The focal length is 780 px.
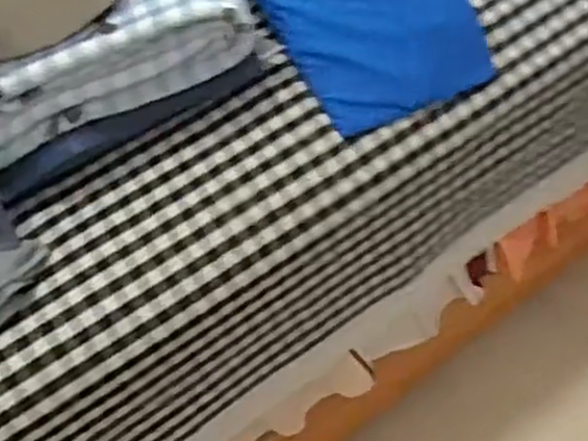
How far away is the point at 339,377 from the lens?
1.05 metres

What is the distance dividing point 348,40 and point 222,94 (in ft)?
0.53

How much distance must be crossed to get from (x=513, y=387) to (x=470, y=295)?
0.28m

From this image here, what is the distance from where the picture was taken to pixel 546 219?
1.09 meters

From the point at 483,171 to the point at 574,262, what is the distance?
0.45 meters

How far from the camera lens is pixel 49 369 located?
0.77 m

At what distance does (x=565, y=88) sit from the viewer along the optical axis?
35.10 inches

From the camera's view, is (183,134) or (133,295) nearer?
(133,295)

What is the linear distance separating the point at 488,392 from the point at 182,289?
0.67m

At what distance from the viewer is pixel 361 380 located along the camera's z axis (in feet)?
3.50

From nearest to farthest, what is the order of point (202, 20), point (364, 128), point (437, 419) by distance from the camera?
1. point (202, 20)
2. point (364, 128)
3. point (437, 419)

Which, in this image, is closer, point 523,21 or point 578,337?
point 523,21

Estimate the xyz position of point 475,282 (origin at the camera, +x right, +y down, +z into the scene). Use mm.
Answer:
(260, 90, 1120)

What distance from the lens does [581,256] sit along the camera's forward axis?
1.27 meters

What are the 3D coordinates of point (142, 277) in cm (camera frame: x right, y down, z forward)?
(-14.3, 5.3, 78.2)

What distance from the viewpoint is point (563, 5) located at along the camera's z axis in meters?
0.87

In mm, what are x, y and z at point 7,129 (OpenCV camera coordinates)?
(-276, -90, 798)

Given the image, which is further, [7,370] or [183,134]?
[183,134]

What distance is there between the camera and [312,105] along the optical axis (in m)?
0.84

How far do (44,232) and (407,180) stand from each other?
0.37m

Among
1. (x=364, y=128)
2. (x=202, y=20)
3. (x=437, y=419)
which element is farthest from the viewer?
(x=437, y=419)

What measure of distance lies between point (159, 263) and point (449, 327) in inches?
24.57

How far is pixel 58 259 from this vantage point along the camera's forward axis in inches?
31.40
